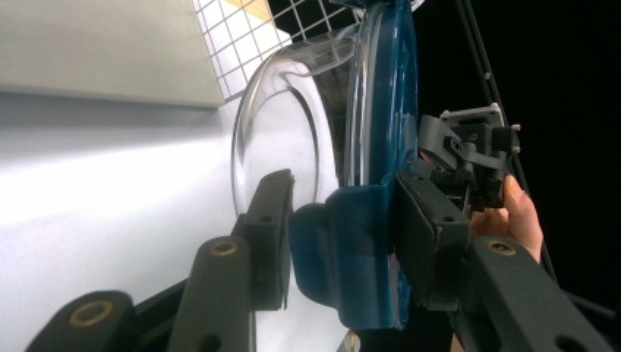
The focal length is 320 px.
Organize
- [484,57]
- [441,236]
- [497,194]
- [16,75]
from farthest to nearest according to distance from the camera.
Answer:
1. [484,57]
2. [497,194]
3. [16,75]
4. [441,236]

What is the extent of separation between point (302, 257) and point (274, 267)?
28 mm

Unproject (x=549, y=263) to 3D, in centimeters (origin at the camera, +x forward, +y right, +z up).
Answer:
(102.7, 77.9, -28.3)

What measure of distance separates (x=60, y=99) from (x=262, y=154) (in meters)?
0.168

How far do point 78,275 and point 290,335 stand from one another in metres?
0.235

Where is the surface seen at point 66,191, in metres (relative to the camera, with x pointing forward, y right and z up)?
(0.202, -0.156, -0.010)

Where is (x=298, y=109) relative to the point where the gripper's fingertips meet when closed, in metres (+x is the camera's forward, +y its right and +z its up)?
(0.025, -0.015, 0.037)

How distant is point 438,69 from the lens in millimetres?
1108

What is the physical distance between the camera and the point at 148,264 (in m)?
0.237

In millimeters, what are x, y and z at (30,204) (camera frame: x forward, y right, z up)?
(184, -164, -16)

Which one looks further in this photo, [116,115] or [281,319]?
[281,319]

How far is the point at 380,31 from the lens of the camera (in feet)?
0.347

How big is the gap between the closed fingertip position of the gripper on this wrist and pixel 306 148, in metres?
0.032

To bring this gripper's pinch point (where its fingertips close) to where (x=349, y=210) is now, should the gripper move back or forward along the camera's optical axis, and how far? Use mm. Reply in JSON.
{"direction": "back", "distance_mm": 25}

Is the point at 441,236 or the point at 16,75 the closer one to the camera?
the point at 441,236

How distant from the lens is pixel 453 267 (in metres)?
0.074

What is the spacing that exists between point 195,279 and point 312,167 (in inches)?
3.25

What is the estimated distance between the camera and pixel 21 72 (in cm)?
18.7

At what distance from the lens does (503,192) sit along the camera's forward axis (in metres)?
0.245

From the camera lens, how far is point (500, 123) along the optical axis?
281mm

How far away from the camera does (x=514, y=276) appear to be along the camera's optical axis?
0.198 ft

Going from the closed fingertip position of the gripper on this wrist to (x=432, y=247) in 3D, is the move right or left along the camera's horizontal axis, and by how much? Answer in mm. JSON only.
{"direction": "right", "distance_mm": 19}

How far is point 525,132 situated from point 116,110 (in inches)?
45.11

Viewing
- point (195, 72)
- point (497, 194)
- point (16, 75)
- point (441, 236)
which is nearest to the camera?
point (441, 236)

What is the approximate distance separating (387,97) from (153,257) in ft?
0.726

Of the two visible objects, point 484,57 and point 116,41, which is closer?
point 116,41

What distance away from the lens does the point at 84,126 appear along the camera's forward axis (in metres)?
0.221
